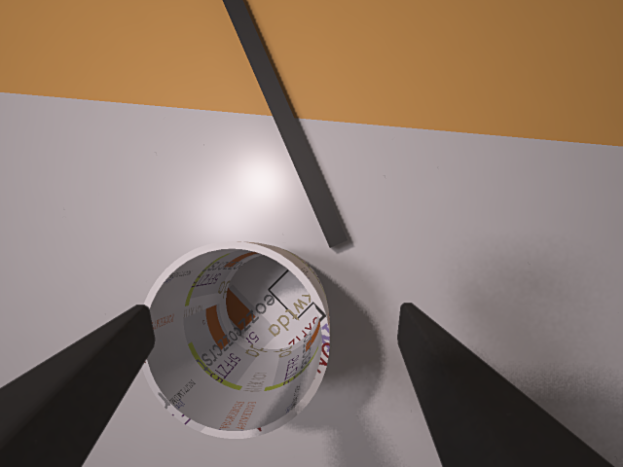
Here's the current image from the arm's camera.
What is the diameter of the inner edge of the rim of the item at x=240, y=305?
8.8 cm
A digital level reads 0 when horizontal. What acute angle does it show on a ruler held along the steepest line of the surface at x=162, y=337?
89 deg
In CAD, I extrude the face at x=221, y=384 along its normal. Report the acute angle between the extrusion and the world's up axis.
87 deg
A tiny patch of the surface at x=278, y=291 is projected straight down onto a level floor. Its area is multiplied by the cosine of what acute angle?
0 deg
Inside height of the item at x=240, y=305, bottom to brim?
10.1 cm
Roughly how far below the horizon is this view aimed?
85 deg
